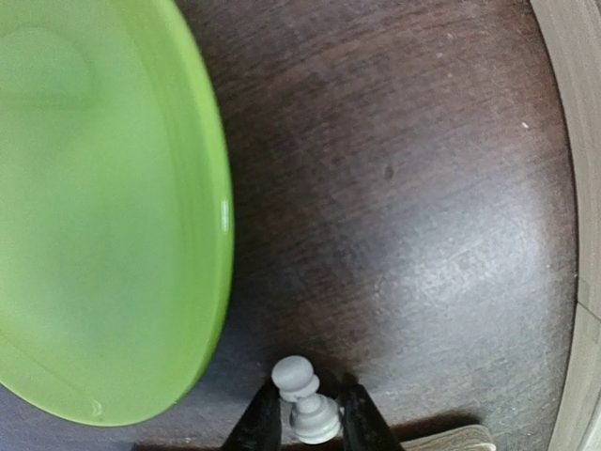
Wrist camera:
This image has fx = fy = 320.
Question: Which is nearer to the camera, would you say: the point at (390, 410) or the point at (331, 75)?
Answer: The point at (331, 75).

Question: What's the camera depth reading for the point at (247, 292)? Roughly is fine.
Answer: 8 cm.

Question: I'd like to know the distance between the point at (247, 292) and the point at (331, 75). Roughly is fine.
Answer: 6 cm.

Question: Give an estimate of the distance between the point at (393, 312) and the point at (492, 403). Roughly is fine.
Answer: 7 cm.

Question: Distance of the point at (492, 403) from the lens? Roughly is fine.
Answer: 10 cm.

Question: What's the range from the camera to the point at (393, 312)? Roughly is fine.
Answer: 8 cm.

